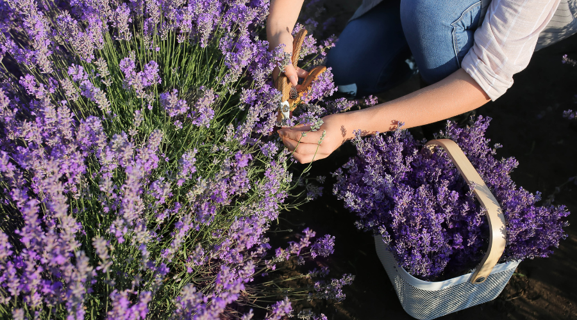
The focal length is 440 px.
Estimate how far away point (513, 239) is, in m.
0.818
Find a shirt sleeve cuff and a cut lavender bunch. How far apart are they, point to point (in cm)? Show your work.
Shirt sleeve cuff: at (485, 76), depth: about 85.1 cm
Cut lavender bunch: at (441, 203), depth: about 84.0 cm
Gap in the image plane: about 25.8 cm
Depth gap = 85.1 - 84.0 = 1.1 cm
Straight-line distance = sqrt(gap in the image plane^2 + depth gap^2) = sqrt(25.8^2 + 1.1^2) = 25.8 cm
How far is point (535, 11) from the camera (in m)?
0.790
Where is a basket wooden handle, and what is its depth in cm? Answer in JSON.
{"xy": [484, 201], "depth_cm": 79.1}
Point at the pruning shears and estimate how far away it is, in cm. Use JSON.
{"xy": [286, 86], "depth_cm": 83.7}
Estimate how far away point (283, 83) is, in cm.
83.3
